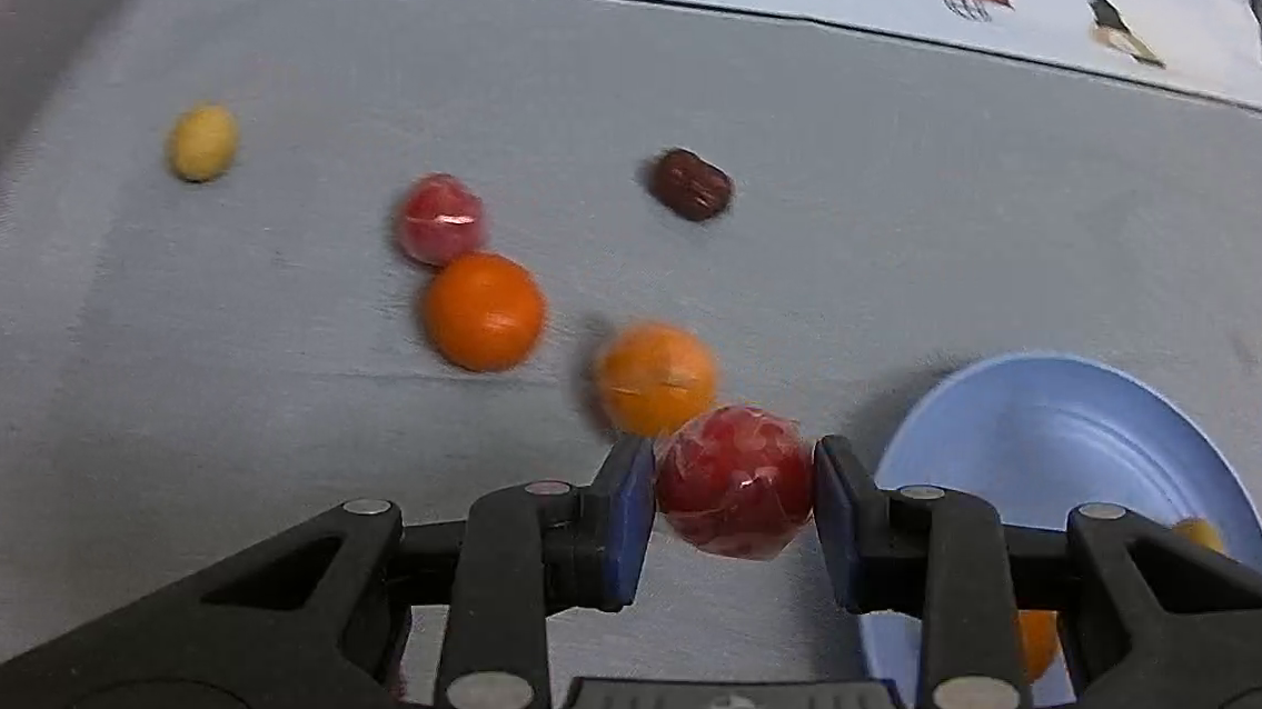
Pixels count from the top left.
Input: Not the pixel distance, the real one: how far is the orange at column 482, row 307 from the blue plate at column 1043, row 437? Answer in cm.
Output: 21.4
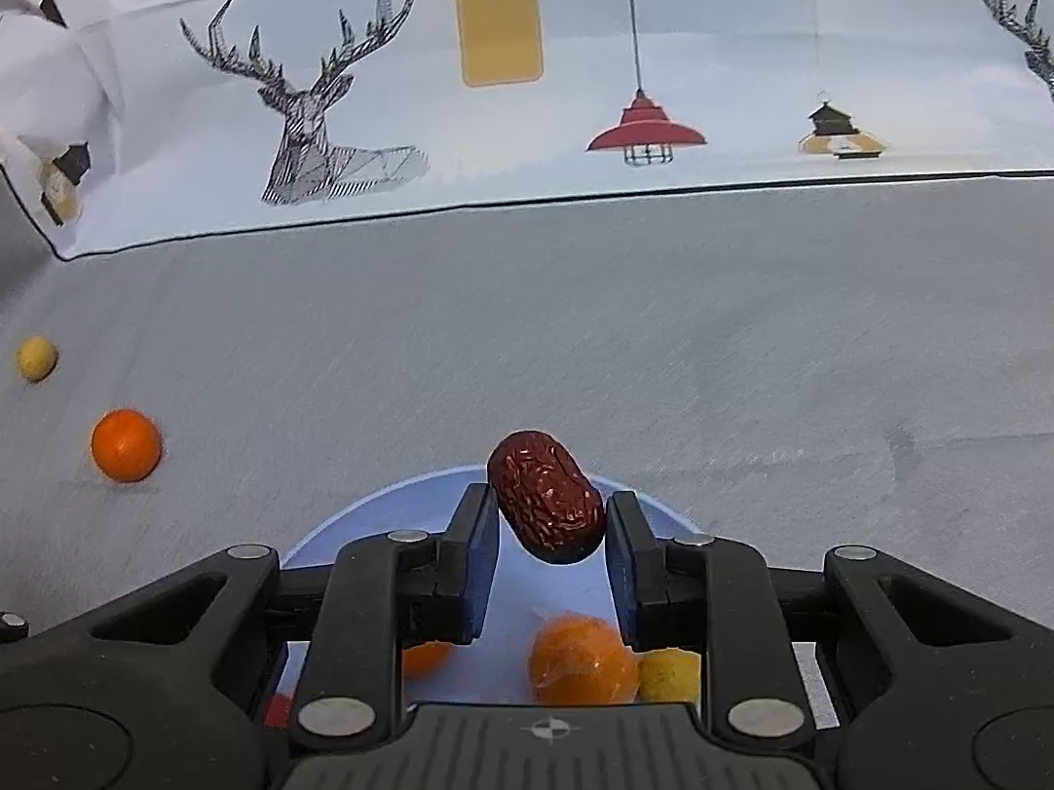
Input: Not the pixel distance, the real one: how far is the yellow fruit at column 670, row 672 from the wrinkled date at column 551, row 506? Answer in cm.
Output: 11.8
